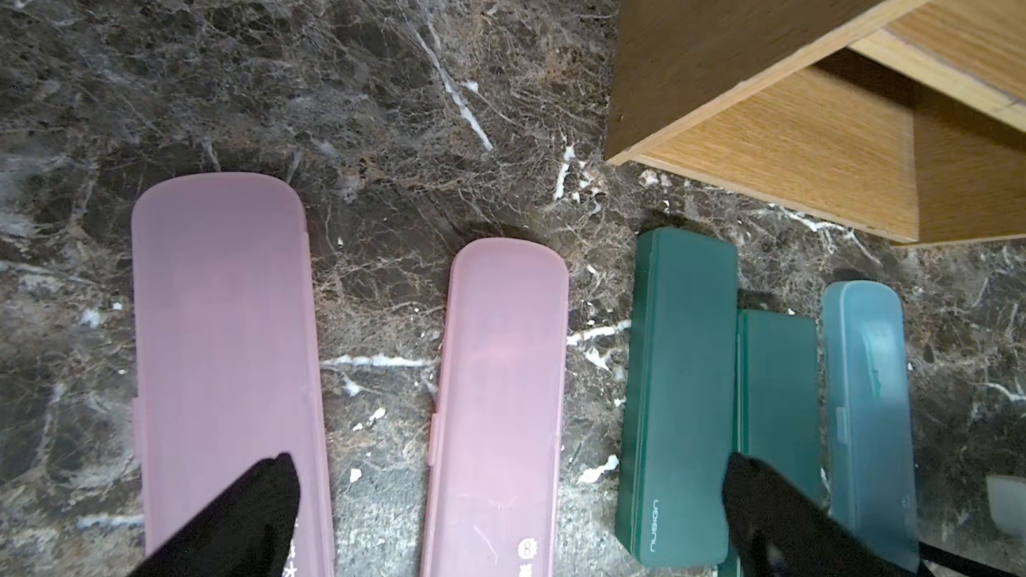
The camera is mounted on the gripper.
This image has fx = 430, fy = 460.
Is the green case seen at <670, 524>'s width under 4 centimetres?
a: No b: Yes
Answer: a: No
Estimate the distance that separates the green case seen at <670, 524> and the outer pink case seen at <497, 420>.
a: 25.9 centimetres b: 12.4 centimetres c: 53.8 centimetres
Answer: b: 12.4 centimetres
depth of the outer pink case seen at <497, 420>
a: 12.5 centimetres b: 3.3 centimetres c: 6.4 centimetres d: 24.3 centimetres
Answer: d: 24.3 centimetres
